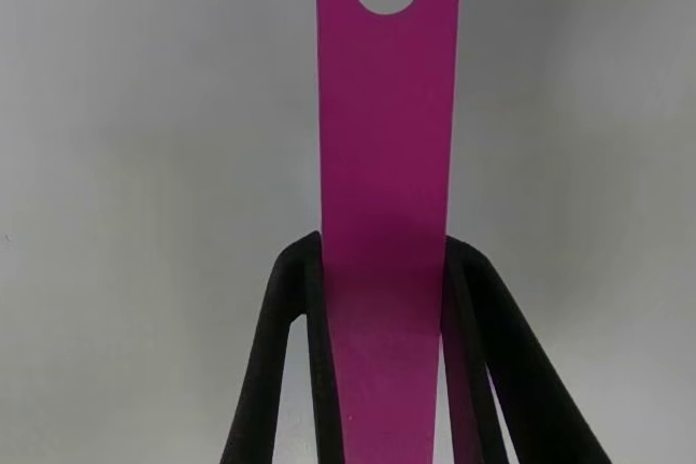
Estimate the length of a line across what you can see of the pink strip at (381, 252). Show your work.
Actual size ≈ 2.0 cm
Endpoints: (322, 252), (445, 252)
Size in pixels = 445 − 322 = 123 px
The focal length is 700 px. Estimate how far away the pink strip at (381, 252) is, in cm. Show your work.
Depth = focal length × actual size ÷ size in pixels = 700 × 2.0 ÷ 123 = 11.4 cm
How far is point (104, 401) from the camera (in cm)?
15.6
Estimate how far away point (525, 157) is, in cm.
14.6
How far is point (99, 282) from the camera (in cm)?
14.8
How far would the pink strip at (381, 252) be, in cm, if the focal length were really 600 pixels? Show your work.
Depth = focal length × actual size ÷ size in pixels = 600 × 2.0 ÷ 123 = 9.8 cm
